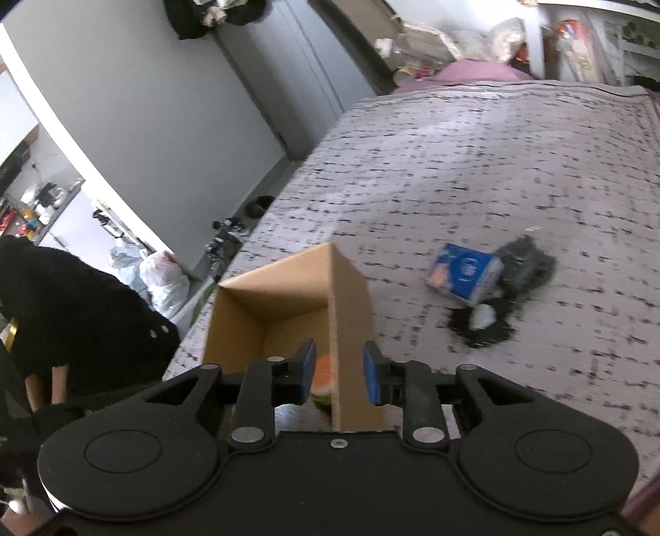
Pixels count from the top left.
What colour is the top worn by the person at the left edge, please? The person's top is black.
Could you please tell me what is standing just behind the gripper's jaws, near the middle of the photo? It is an open cardboard box with a few items inside.
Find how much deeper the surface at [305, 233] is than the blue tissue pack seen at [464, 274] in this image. about 20.4 cm
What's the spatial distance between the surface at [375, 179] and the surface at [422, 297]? about 24.6 cm
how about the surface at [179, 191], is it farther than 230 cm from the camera no
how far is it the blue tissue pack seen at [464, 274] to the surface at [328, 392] about 16.3 cm
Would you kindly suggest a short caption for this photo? Robot gripper facing a cluttered bed
